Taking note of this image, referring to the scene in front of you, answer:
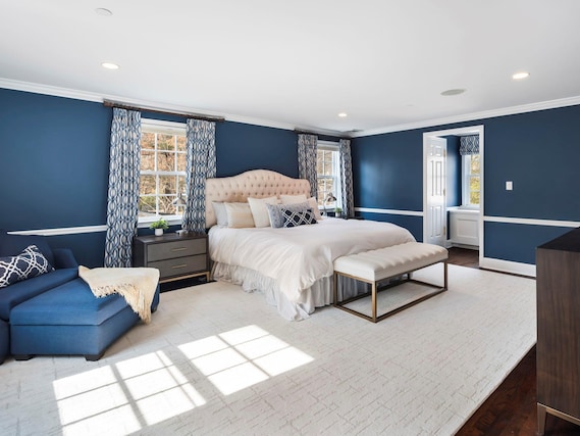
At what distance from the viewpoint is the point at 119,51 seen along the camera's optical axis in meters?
2.91

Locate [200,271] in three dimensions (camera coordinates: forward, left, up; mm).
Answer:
(4576, 1183, -702)

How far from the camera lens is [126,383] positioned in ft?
7.60

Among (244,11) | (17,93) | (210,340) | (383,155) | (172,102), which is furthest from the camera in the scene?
(383,155)

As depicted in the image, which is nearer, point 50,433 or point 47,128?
point 50,433

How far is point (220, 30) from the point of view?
8.18ft

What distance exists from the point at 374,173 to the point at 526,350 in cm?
470

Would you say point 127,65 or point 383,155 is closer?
point 127,65

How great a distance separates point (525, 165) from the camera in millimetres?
4790

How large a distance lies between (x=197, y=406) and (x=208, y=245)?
2790 millimetres

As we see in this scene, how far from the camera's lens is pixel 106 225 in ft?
14.3

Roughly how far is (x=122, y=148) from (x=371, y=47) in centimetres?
321

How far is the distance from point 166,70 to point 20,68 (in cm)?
136

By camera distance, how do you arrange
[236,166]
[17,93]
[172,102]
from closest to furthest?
[17,93] → [172,102] → [236,166]

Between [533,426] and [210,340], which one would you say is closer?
[533,426]

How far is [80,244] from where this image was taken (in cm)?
421

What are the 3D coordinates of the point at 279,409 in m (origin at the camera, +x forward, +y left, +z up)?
(2.00, 0.06, -1.12)

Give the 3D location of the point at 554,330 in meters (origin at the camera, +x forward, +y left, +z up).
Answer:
(1.54, -1.22, -0.52)

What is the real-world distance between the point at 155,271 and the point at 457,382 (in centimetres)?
278

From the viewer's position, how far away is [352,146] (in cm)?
725

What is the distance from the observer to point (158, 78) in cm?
359

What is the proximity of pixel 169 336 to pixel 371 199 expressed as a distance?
5027 mm

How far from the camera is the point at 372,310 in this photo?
3.28m
